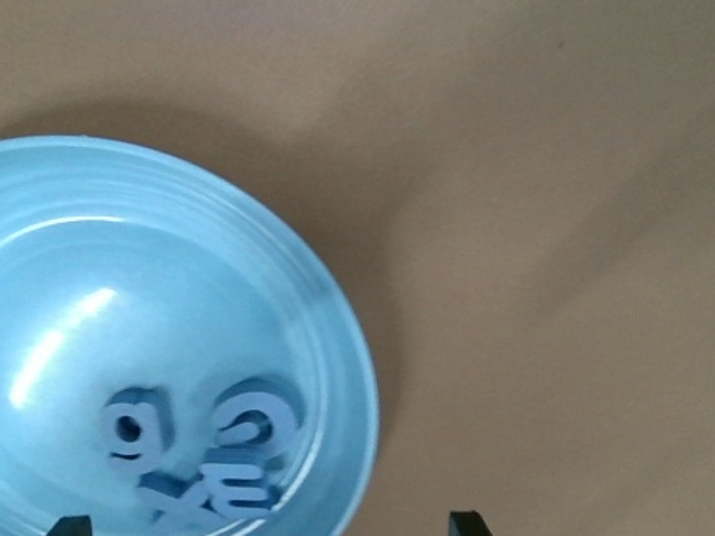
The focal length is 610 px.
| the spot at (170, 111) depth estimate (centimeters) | 20.1 |
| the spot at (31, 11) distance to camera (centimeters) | 18.9 |
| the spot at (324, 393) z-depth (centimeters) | 21.8 |
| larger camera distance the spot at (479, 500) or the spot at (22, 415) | spot at (479, 500) |
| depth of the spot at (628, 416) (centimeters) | 24.8 |
